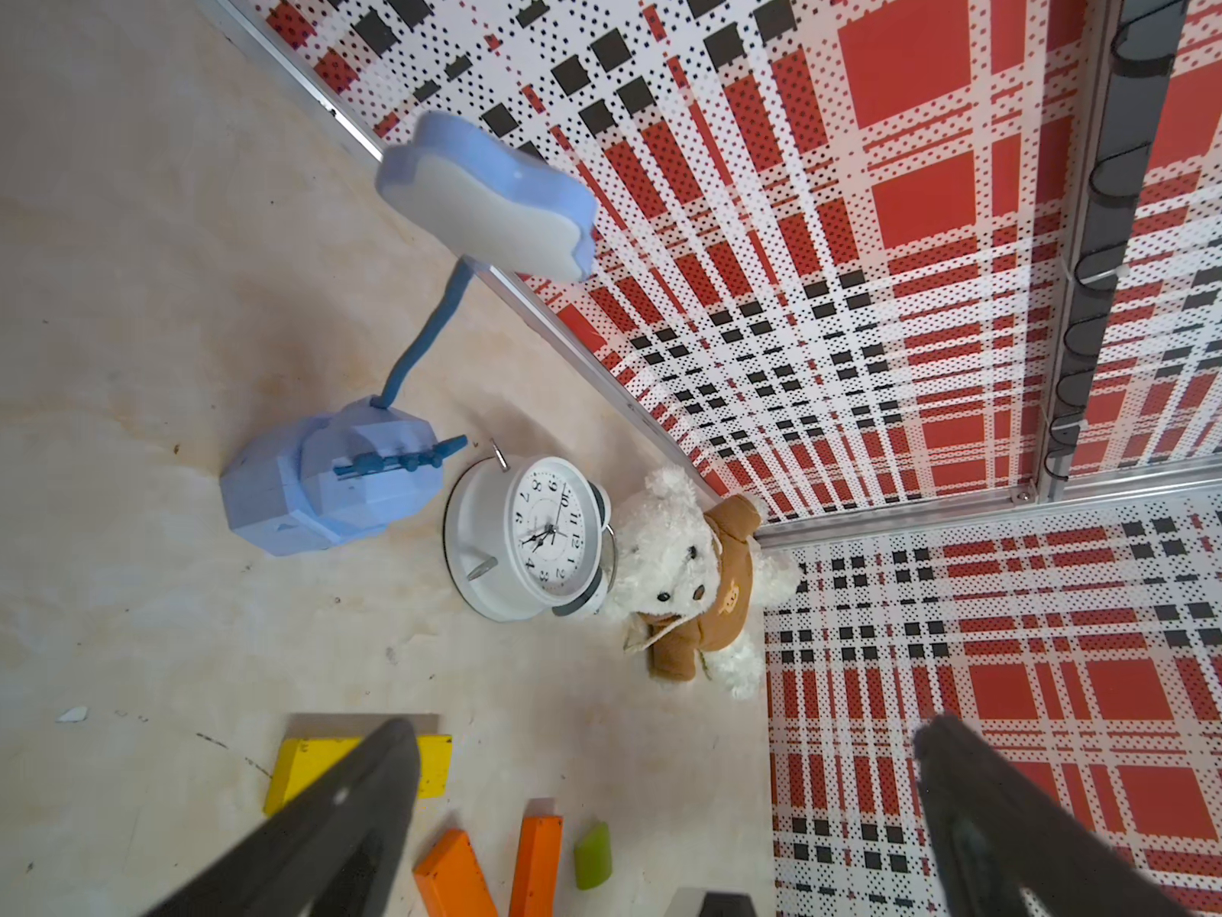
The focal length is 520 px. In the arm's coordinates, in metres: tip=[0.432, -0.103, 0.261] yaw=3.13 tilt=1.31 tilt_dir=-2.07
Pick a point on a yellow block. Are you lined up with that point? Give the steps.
Yellow block: pixel (309, 756)
Where the gripper would land if it went straight down: (111, 772)
Error right in the picture ≈ 0.065 m
Error up in the picture ≈ 0.008 m
Picture right, in the arm's axes = (cos(yaw), sin(yaw)) = (cos(3.13), sin(3.13)) = (-1.000, 0.012)
Picture up, in the arm's axes = (-sin(yaw), cos(yaw)) = (-0.012, -1.000)
Move = error right × picture right + error up × picture up = 0.065 × (-1.000, 0.012) + 0.008 × (-0.012, -1.000) = (-0.065, -0.007) m
Goal = tip + move = (0.432, -0.103) + (-0.065, -0.007) = (0.367, -0.110) m
Length of the move = √((-0.065)² + (-0.007)²) = 0.065 m
Lined up (within 0.02 m)? 0.065 ≥ 0.02, so no
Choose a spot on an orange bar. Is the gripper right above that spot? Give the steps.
Orange bar: pixel (538, 854)
Where the gripper would land if it went straight down: (111, 772)
Error right in the picture ≈ 0.241 m
Error up in the picture ≈ -0.040 m
Picture right, in the arm's axes = (cos(yaw), sin(yaw)) = (cos(3.13), sin(3.13)) = (-1.000, 0.012)
Picture up, in the arm's axes = (-sin(yaw), cos(yaw)) = (-0.012, -1.000)
Move = error right × picture right + error up × picture up = 0.241 × (-1.000, 0.012) + (-0.040) × (-0.012, -1.000) = (-0.241, 0.043) m
Goal = tip + move = (0.432, -0.103) + (-0.241, 0.043) = (0.191, -0.060) m
Length of the move = √((-0.241)² + 0.043²) = 0.245 m
Lined up (within 0.02 m)? 0.245 ≥ 0.02, so no
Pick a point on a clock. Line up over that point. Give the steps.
Clock: pixel (528, 533)
Where the gripper would land if it went straight down: (111, 772)
Error right in the picture ≈ 0.149 m
Error up in the picture ≈ 0.138 m
Picture right, in the arm's axes = (cos(yaw), sin(yaw)) = (cos(3.13), sin(3.13)) = (-1.000, 0.012)
Picture up, in the arm's axes = (-sin(yaw), cos(yaw)) = (-0.012, -1.000)
Move = error right × picture right + error up × picture up = 0.149 × (-1.000, 0.012) + 0.138 × (-0.012, -1.000) = (-0.151, -0.136) m
Goal = tip + move = (0.432, -0.103) + (-0.151, -0.136) = (0.281, -0.239) m
Length of the move = √((-0.151)² + (-0.136)²) = 0.203 m
Lined up already (within 0.02 m)? 0.203 ≥ 0.02, so no
